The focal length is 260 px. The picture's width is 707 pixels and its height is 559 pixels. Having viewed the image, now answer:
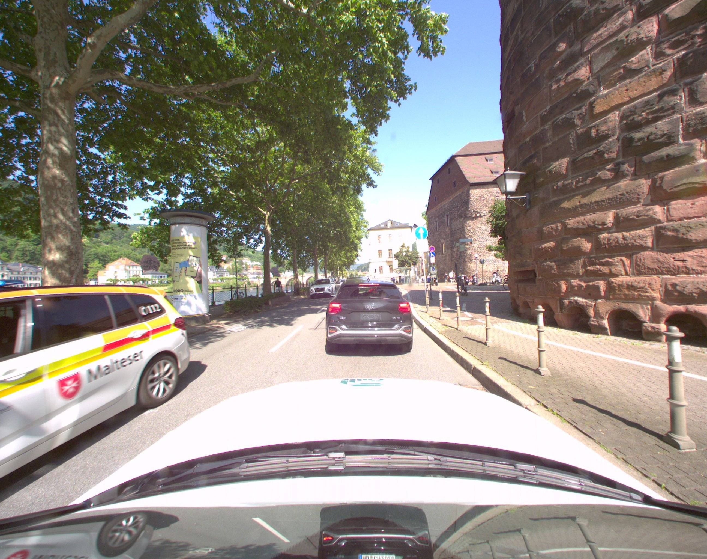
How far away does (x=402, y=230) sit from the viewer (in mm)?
68112

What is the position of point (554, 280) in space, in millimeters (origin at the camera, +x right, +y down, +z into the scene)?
(4384, 54, 5912)

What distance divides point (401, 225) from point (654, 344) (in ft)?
219

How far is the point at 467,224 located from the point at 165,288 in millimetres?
41370

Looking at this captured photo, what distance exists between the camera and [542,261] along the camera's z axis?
622 centimetres

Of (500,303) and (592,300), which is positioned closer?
(592,300)

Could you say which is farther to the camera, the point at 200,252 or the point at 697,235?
the point at 200,252

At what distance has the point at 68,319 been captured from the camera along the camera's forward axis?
291cm

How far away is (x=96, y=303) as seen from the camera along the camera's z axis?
306 cm

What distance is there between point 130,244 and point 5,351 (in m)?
20.7

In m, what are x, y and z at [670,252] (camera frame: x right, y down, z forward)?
(5.10, -0.41, 4.33)

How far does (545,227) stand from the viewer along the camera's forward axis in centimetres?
607

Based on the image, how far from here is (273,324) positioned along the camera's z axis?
30.6ft

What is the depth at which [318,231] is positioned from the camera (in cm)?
3616

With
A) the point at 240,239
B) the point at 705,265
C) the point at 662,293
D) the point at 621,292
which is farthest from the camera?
the point at 240,239

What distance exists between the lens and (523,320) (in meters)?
6.94

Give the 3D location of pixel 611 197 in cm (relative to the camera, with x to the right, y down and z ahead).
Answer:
(467, -146, 488)

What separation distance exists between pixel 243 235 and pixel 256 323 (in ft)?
53.7

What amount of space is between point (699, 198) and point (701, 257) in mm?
895

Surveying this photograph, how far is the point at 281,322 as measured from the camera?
31.7 feet

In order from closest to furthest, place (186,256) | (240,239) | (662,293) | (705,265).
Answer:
(705,265) < (662,293) < (186,256) < (240,239)

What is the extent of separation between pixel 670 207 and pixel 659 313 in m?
1.72

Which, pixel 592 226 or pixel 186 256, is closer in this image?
pixel 592 226
